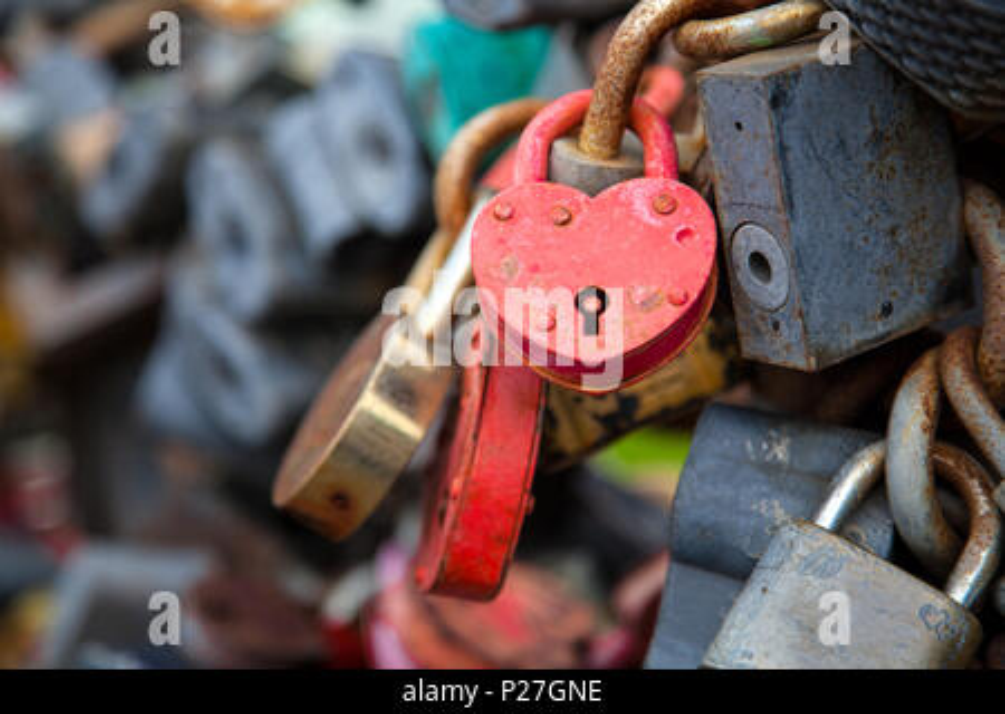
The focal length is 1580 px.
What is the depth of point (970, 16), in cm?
28.8
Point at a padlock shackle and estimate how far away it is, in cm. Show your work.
Pixel: (572, 119)
Opposite edges: (521, 139), (673, 137)
Span in the image = sqrt((673 - 521)^2 + (139 - 137)^2) = 152 px
True span ≈ 3.1 cm
Depth = focal length * true span / span in the image = 1580 * 3.1 / 152 = 32.2 cm
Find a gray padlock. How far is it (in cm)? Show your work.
Pixel: (831, 204)
Opposite edges: (791, 47), (869, 349)
Span in the image = sqrt((869 - 791)^2 + (349 - 47)^2) = 312 px
True span ≈ 6.2 cm
Depth = focal length * true span / span in the image = 1580 * 6.2 / 312 = 31.4 cm
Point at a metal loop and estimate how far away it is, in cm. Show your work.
Pixel: (919, 467)
Opposite edges: (912, 367), (930, 570)
Span in the image = sqrt((930 - 912)^2 + (570 - 367)^2) = 204 px
True span ≈ 3.9 cm
Depth = focal length * true span / span in the image = 1580 * 3.9 / 204 = 30.2 cm
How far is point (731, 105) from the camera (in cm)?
30.9
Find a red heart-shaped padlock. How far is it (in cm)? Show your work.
Pixel: (595, 262)
Opposite edges: (590, 92), (599, 391)
Span in the image = sqrt((599 - 590)^2 + (391 - 92)^2) = 299 px
True span ≈ 5.8 cm
Depth = focal length * true span / span in the image = 1580 * 5.8 / 299 = 30.6 cm
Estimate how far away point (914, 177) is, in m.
0.321
